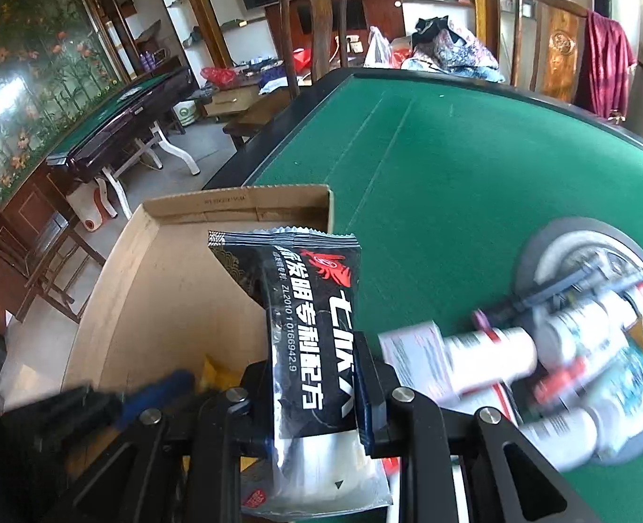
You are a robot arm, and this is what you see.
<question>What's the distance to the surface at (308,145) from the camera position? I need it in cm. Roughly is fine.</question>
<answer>Roughly 35 cm from the viewpoint.</answer>
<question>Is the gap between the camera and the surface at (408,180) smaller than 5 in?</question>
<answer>nope</answer>
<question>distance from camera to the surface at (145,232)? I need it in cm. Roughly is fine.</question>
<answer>Close to 27 cm.</answer>
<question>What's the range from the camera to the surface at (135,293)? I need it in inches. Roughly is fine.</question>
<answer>It's roughly 9 in from the lens.</answer>
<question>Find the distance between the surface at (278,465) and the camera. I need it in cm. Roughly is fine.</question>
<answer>7 cm from the camera.</answer>
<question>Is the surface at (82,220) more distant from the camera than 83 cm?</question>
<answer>yep</answer>
